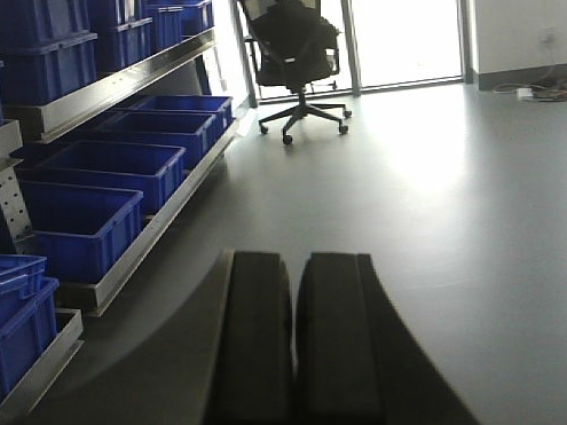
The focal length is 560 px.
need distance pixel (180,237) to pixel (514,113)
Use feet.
6.8 ft

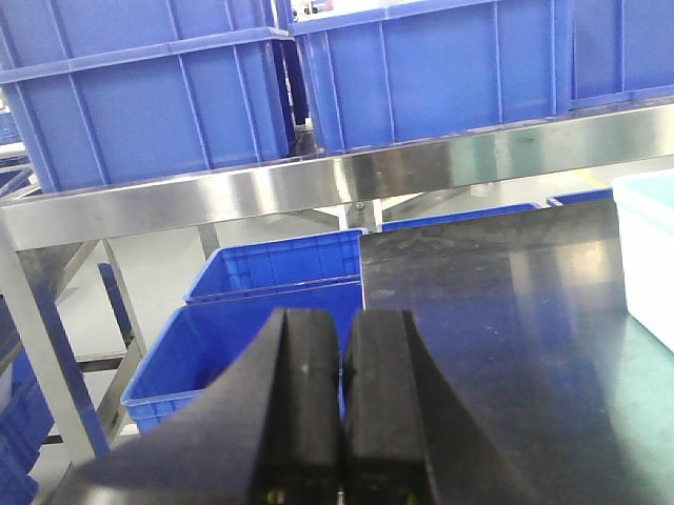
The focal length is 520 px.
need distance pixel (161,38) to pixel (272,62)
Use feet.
0.4 ft

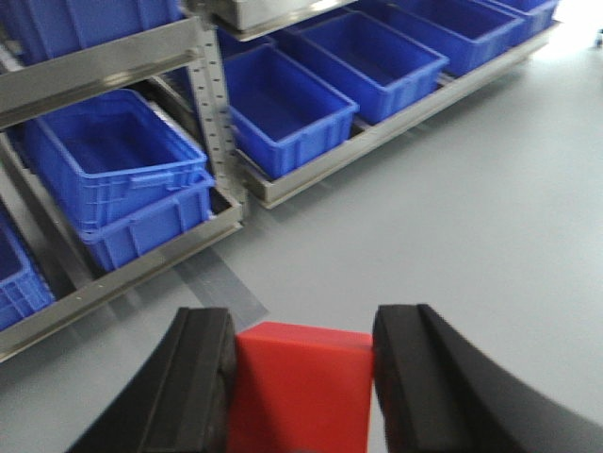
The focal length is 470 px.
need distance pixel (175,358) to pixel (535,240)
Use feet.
5.2 ft

